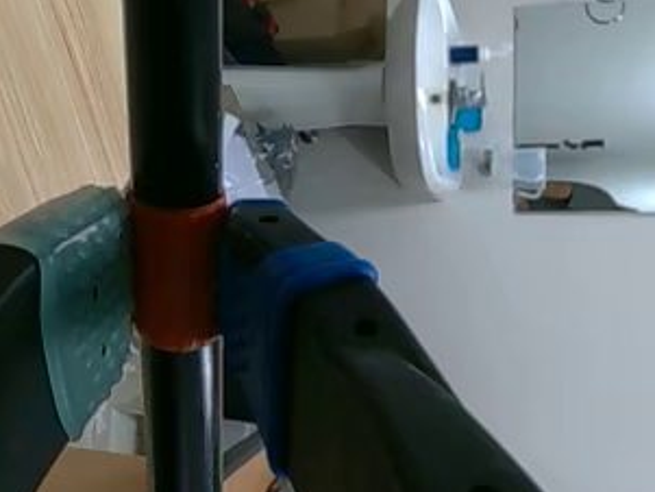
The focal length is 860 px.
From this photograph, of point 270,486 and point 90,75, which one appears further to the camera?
point 270,486

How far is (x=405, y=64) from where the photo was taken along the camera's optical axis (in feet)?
7.022

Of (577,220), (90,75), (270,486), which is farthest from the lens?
(577,220)

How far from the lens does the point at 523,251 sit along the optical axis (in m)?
2.402

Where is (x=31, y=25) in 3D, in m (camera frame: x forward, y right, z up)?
(0.405, -0.146, 0.109)

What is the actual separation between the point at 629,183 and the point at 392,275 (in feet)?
2.254

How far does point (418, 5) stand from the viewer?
2.086m

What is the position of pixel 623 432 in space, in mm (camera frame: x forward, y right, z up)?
(2295, 761, -480)

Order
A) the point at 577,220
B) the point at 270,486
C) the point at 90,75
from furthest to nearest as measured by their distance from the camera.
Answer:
the point at 577,220
the point at 270,486
the point at 90,75

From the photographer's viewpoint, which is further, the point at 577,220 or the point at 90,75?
the point at 577,220

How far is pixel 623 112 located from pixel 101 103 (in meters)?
2.146

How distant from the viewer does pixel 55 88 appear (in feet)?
1.410

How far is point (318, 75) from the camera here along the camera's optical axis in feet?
7.607

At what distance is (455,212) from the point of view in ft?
8.064

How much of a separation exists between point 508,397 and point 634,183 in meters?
0.668

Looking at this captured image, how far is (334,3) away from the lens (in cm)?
240.8

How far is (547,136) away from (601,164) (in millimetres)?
164

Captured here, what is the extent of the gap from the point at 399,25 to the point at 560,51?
0.561 meters

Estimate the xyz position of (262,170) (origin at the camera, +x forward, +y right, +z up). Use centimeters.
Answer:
(224.8, -17.6, 19.9)

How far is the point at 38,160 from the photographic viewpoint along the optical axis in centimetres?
41.5

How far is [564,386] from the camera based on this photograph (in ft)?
7.679

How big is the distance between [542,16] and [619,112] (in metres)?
0.351
